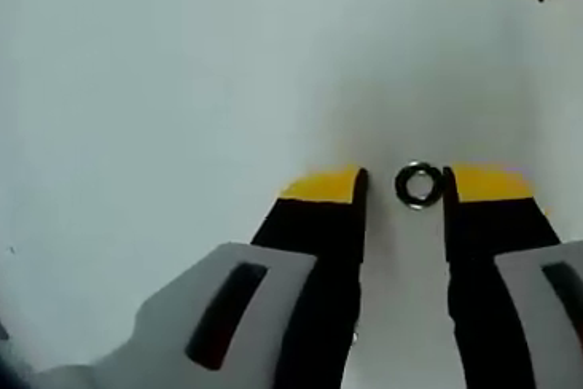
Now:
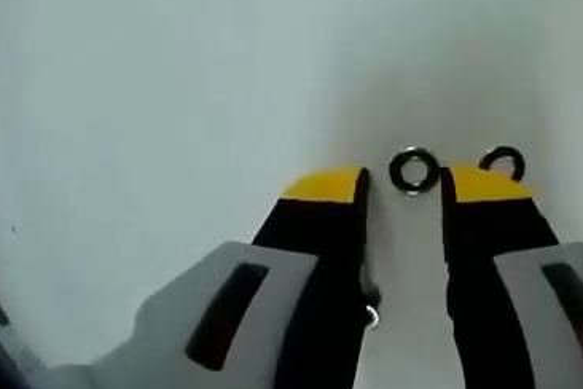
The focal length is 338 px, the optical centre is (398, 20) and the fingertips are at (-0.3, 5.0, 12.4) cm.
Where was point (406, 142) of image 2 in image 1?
[406, 156]
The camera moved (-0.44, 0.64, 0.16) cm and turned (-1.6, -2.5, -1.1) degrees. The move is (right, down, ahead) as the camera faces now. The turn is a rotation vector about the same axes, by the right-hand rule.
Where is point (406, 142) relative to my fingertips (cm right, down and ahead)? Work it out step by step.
Same point in image 1: (406, 156)
Lens distortion: too large to triangulate
Depth by eye ≈ 12.7 cm
Right of the camera ≈ 0.3 cm
Down from the camera ≈ 4.8 cm
From the fingertips = (right, down, depth) − fingertips = (0.3, 4.8, 12.7) − (-0.3, 5.0, 12.4) = (0.6, -0.2, 0.3) cm
Between the fingers? yes
